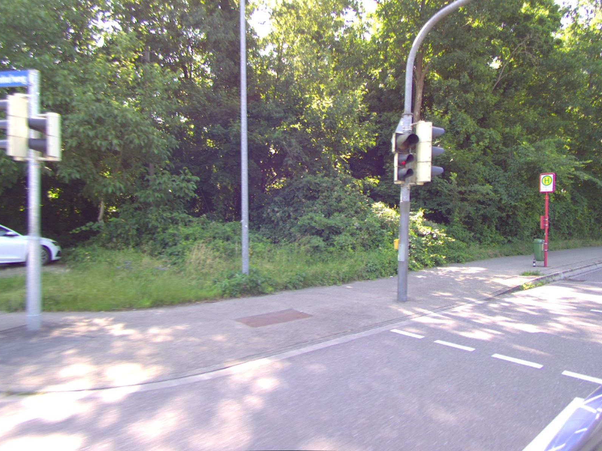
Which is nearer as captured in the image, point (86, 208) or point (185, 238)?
point (185, 238)

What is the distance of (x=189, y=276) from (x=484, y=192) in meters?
14.9

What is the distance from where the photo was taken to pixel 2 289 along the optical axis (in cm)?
700

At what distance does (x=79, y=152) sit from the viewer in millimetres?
12377

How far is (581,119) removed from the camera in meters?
27.4

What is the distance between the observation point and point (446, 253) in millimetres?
13567

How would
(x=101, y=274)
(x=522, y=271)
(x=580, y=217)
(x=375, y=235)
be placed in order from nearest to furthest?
(x=101, y=274) → (x=522, y=271) → (x=375, y=235) → (x=580, y=217)

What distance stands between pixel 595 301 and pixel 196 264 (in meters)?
8.68

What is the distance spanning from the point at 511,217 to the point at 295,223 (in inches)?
468

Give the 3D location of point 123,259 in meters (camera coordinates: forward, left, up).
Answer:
(8.42, 4.06, -0.74)

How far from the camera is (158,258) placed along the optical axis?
11.5 metres

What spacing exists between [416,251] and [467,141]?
31.9ft

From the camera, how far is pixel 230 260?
975cm

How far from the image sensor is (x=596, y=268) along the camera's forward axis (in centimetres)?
1351

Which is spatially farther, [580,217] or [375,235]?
[580,217]

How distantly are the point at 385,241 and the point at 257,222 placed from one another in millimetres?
6242

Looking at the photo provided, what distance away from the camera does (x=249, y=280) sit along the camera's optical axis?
810cm

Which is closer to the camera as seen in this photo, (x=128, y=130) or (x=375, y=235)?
(x=128, y=130)

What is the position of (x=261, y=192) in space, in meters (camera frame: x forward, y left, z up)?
(16.94, 1.80, 1.45)

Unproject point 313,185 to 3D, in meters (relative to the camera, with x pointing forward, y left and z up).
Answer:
(14.85, -0.48, 1.53)

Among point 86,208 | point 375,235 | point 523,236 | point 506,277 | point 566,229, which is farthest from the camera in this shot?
point 566,229

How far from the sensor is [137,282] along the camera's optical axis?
23.7 ft

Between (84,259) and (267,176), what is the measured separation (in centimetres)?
1100
